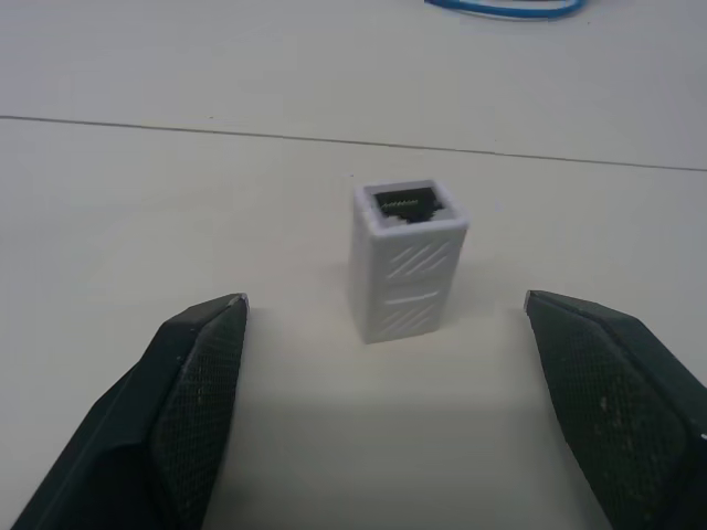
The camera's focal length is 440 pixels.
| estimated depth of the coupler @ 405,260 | 8.3 centimetres |
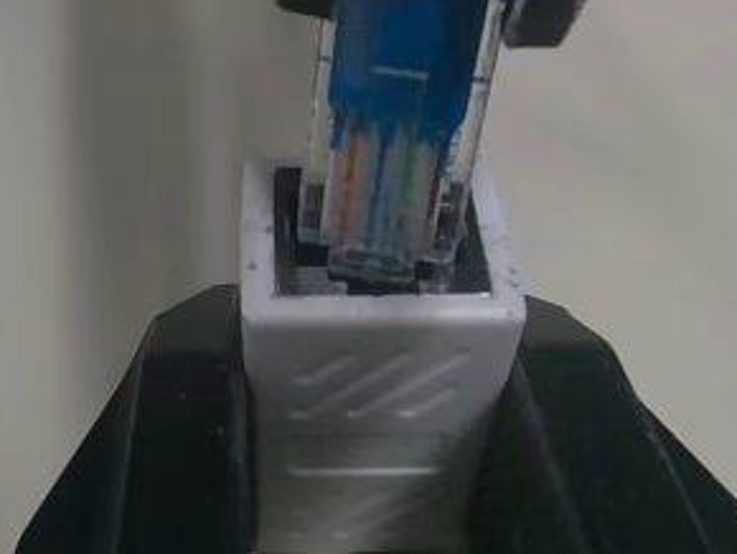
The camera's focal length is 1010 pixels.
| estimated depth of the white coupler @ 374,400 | 7.6 centimetres |
